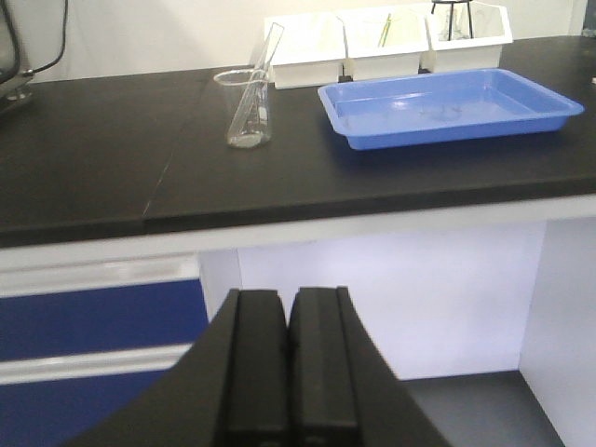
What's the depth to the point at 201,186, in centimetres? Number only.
56.7
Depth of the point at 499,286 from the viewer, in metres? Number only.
1.049
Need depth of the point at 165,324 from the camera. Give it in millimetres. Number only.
610
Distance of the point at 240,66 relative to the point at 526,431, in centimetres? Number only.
109.2
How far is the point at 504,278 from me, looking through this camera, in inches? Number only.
40.9
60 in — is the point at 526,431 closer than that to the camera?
Yep
